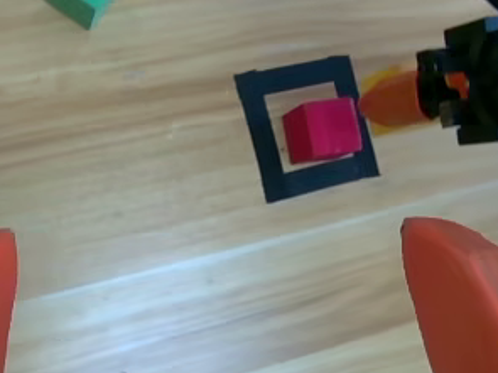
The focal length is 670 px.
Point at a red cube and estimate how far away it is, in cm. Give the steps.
Location: (319, 129)
Endpoints: (286, 136), (358, 123)
Span in pixels = √((358 − 286)² + (136 − 123)²) = 73 px
True span ≈ 5.3 cm
Depth = focal length × true span / span in pixels = 670 × 5.3 / 73 = 48.6 cm
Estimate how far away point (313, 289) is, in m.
0.508
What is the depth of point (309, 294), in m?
0.507
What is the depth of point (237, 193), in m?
0.503
